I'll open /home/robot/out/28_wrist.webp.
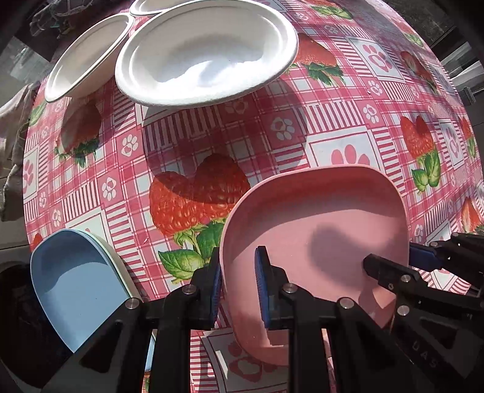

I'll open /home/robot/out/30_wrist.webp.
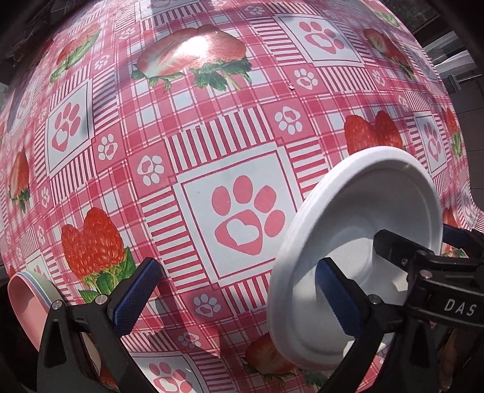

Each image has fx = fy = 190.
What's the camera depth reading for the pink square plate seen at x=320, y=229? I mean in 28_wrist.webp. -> Close to 4.9 inches.
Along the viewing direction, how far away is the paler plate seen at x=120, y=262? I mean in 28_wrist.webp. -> Roughly 4.6 inches.
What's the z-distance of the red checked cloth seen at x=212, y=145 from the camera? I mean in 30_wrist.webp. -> The camera is 4.6 inches from the red checked cloth seen at x=212, y=145.
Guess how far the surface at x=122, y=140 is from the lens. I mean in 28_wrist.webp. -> Close to 5.6 inches.
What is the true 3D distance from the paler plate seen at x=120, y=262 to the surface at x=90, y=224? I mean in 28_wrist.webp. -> Around 2.4 inches, point to point.
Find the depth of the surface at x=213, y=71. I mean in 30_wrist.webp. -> About 4.4 inches.
